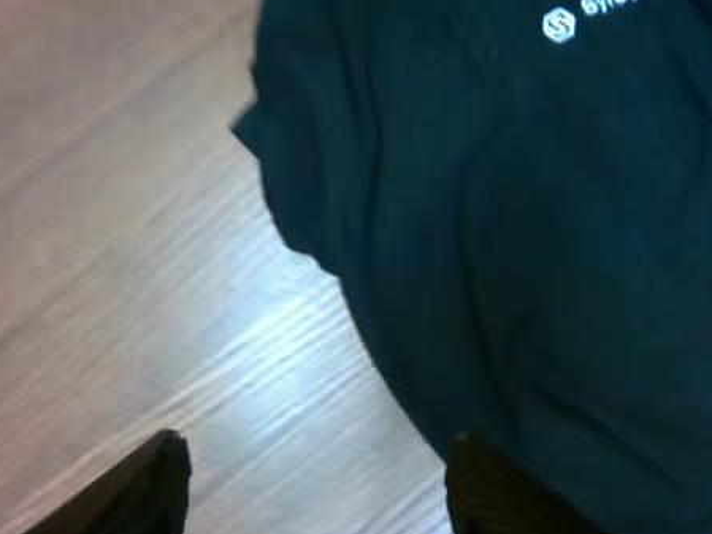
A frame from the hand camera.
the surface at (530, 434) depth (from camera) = 36.4 cm
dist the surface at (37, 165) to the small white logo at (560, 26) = 40.9 cm
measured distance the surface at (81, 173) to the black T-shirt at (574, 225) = 37.0 cm
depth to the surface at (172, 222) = 38.7 cm
